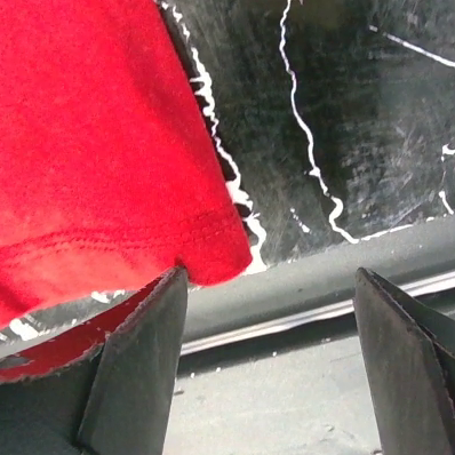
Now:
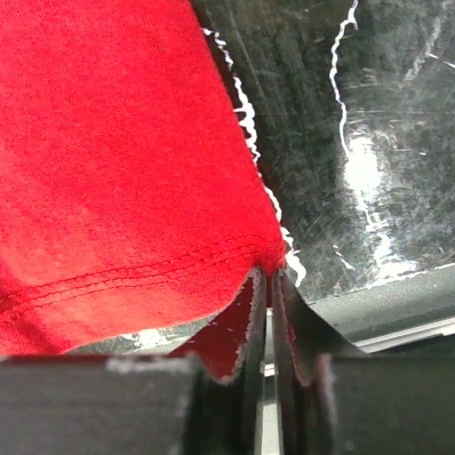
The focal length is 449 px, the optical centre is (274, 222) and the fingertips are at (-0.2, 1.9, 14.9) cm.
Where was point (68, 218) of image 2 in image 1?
[34, 180]
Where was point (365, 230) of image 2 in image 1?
[319, 194]
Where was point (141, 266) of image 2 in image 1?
[97, 231]
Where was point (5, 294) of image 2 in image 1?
out of view
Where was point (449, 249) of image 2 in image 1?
[399, 213]
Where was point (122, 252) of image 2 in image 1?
[83, 213]
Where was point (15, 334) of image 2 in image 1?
out of view
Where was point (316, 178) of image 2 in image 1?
[271, 145]
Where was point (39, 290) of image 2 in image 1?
[7, 251]
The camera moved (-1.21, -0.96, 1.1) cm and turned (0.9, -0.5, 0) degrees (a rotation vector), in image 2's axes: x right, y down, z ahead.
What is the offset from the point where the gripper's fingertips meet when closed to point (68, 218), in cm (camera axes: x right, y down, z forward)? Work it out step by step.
Same point in image 1: (34, 180)
Lens distortion: small
Without the rotation = (34, 180) rotated by (-0.9, 0.5, 0) degrees = (39, 187)
Shift in y = 187 - 218 = -31 px
Pixels from centre = 187 - 222 = -35 px
Depth = (focal length * move down - pixels from centre * move ahead) / shift = (449 * (-0.96) - (-35) * 1.1) / (-31) = (-431.04 - (-38.5)) / (-31) = -392.54 / (-31) = 12.7 cm
Right of the camera = (x - centre x) * depth / focal length = (68 - 274) * 12.7 / 449 = -5.8 cm
Down from the camera = (y - centre y) * depth / focal length = (218 - 222) * 12.7 / 449 = -0.1 cm
Offset = (right, down, depth) - fingertips = (-5.8, -0.1, 12.7) - (-0.2, 1.9, 14.9) = (-5.6, -2.0, -2.2) cm
Between the fingers? no
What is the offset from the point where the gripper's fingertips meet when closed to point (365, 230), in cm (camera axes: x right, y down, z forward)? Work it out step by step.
Same point in image 1: (319, 194)
Lens distortion: small
Without the rotation = (319, 194) rotated by (-0.9, 0.5, 0) degrees = (323, 201)
Shift in x = 323 - 365 = -42 px
Pixels from centre = 323 - 274 = 49 px
Depth = (focal length * move right - pixels from centre * move ahead) / shift = (449 * (-1.21) - 49 * 1.1) / (-42) = (-543.29 - 53.9) / (-42) = -597.19 / (-42) = 14.2 cm
Right of the camera = (x - centre x) * depth / focal length = (365 - 274) * 14.2 / 449 = 2.9 cm
Down from the camera = (y - centre y) * depth / focal length = (230 - 222) * 14.2 / 449 = 0.3 cm
Offset = (right, down, depth) - fingertips = (2.9, 0.3, 14.2) - (-0.2, 1.9, 14.9) = (3.1, -1.6, -0.7) cm
Between the fingers? maybe
